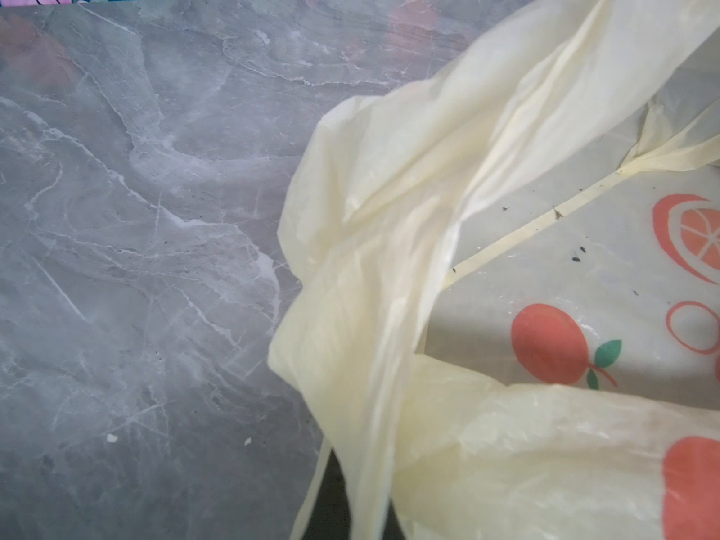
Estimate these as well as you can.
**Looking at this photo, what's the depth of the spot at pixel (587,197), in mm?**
209

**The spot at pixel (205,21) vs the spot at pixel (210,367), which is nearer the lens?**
spot at pixel (210,367)

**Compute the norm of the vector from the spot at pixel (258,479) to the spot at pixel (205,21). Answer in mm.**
383

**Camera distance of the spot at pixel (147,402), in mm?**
159

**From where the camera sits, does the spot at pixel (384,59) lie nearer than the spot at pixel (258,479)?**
nope

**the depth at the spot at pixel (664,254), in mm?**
195

